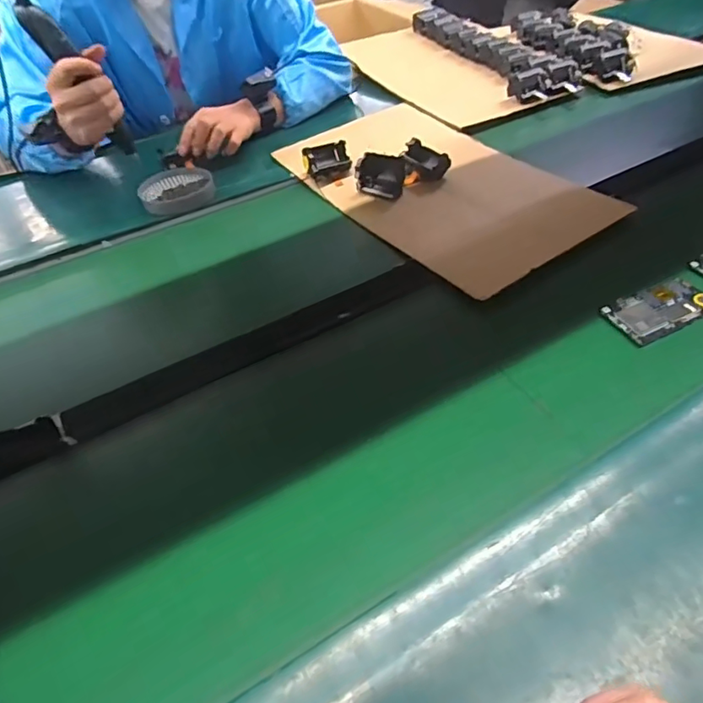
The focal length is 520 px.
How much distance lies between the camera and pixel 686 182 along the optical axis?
0.930 meters

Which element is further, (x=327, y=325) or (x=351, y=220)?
(x=351, y=220)

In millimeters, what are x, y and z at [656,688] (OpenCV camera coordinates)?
(207, 229, 331)

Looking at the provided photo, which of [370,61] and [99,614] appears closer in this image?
[99,614]

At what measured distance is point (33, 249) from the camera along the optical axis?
78.9 cm

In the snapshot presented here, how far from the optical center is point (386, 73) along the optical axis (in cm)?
120.1

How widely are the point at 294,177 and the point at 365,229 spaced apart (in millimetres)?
194

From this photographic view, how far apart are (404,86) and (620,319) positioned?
0.820 m

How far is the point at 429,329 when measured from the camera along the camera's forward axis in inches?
26.07

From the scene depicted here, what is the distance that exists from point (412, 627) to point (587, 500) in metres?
0.179

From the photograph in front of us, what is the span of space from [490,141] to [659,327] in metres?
0.605

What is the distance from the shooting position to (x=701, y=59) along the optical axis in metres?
1.027

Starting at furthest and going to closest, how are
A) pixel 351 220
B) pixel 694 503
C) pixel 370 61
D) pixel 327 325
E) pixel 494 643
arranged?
pixel 370 61, pixel 351 220, pixel 327 325, pixel 694 503, pixel 494 643

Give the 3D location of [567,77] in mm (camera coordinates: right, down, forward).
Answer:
(410, -517, 981)

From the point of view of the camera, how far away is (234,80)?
1053mm

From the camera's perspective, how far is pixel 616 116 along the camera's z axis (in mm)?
978

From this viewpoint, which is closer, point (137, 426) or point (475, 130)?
point (137, 426)

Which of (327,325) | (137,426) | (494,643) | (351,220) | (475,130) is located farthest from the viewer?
(475,130)

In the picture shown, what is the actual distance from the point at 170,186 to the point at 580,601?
0.789 meters

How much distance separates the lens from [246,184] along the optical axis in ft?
2.880

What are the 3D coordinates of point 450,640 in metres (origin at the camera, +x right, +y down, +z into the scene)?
(0.071, 0.209, 0.360)

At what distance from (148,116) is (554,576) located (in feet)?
3.502

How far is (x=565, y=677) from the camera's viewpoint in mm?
340
